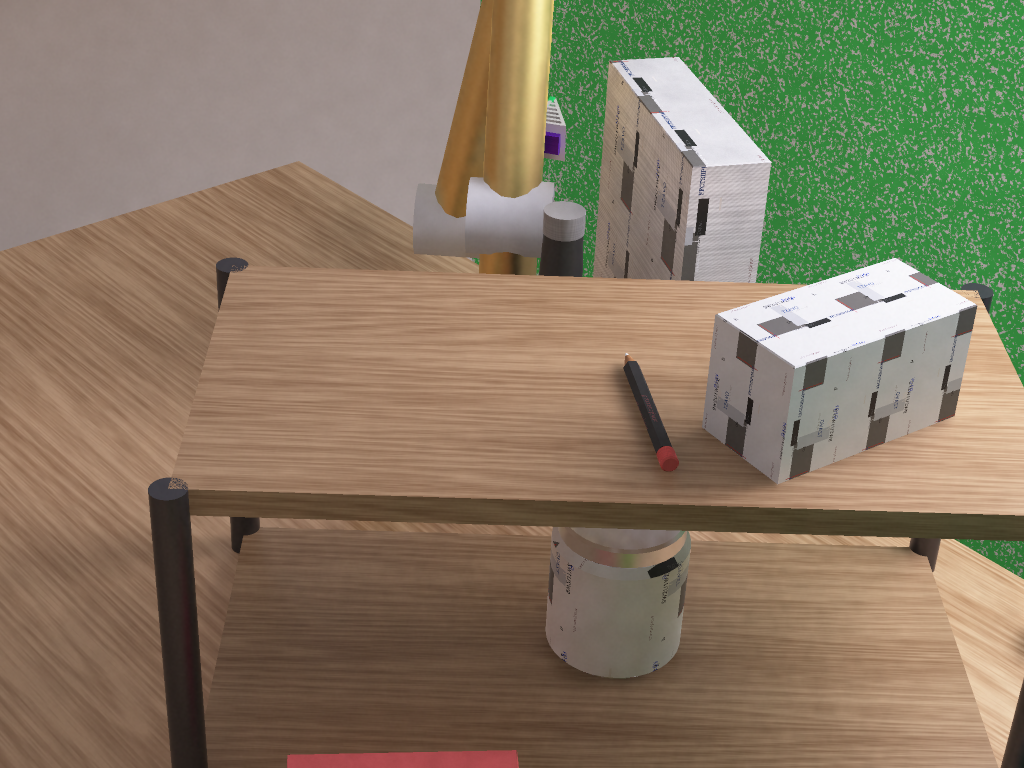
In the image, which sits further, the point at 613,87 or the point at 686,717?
the point at 613,87

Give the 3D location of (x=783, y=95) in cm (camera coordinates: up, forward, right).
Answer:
(27.2, 163.2, 25.6)

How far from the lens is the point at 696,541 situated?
1.260m

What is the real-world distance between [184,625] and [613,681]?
304mm

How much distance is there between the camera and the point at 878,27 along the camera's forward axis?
1.523 m

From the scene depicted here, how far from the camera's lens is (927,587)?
48.21 inches

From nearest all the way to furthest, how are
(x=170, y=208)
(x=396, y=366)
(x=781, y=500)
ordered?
(x=781, y=500)
(x=396, y=366)
(x=170, y=208)

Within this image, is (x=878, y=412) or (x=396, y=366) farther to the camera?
(x=396, y=366)

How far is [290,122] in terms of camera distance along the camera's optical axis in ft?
13.011

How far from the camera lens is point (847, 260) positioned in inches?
64.52

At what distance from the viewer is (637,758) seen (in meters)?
1.068

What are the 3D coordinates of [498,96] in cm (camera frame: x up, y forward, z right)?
(21.3, 128.3, -1.0)

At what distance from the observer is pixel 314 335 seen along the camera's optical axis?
1.067 meters

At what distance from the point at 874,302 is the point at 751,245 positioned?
0.252 meters

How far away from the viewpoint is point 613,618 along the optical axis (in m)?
1.096

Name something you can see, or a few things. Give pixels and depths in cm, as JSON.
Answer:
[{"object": "pencil", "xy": [650, 415], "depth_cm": 98.7}]

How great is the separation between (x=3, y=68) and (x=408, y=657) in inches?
132.94

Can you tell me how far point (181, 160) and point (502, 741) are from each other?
287.4cm
